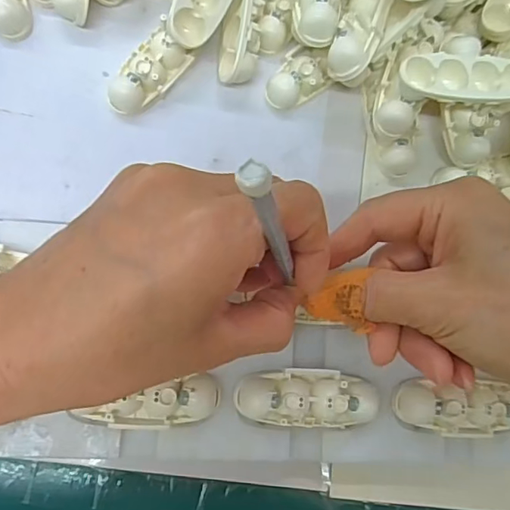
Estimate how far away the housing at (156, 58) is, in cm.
25.6
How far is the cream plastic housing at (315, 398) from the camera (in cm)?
23.0
